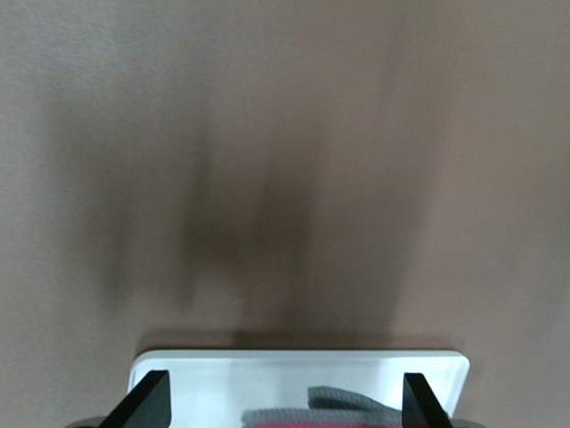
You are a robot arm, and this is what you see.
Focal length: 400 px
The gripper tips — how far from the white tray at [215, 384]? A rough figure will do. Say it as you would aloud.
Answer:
Ninety millimetres.
